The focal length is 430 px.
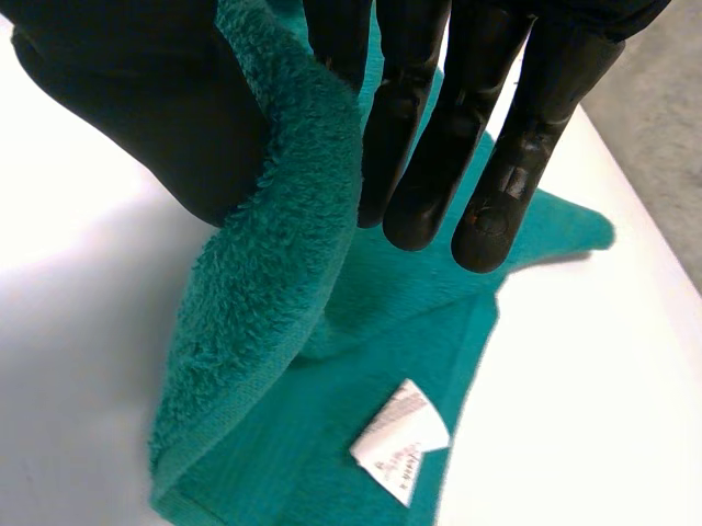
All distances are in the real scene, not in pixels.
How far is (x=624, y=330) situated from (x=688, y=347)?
0.134 meters

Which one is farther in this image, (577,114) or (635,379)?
(577,114)

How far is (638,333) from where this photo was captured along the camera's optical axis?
0.426 m

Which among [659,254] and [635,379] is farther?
[659,254]

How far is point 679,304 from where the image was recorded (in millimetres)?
516

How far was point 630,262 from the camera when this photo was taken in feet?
1.600

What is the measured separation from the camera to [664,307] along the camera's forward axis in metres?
0.486

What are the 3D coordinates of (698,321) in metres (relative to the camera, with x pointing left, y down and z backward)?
(-0.430, 0.076, -0.524)

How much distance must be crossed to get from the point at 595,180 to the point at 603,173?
0.130 ft

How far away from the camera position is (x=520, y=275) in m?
0.355

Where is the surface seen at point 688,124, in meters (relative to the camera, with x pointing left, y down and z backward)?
(-0.433, -0.171, -0.543)

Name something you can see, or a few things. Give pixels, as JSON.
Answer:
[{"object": "white label", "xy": [399, 438]}]

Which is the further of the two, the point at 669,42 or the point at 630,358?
the point at 669,42

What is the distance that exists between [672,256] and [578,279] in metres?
0.275

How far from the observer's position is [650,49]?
55.4 cm

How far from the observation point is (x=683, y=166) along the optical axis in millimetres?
554

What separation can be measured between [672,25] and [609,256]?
1.061ft

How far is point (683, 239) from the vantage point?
569mm
